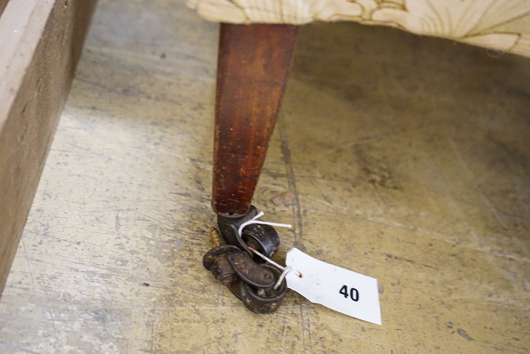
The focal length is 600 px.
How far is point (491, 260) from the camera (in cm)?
48.4
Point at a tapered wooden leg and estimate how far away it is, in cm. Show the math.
Pixel: (246, 106)
Endpoints: (227, 213), (262, 25)
Apparent size = √((262 - 227)² + (213 - 25)²) = 191 px
True size ≈ 11.3 cm
Depth = focal length × true size / apparent size = 600 × 11.3 / 191 = 35.5 cm
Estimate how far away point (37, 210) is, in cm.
42.4
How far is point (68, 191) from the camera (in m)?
0.44
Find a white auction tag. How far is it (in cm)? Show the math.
Pixel: (334, 286)
Endpoints: (285, 262), (380, 310)
Apparent size = √((380 - 285)² + (310 - 262)²) = 106 px
True size ≈ 7.5 cm
Depth = focal length × true size / apparent size = 600 × 7.5 / 106 = 42.5 cm
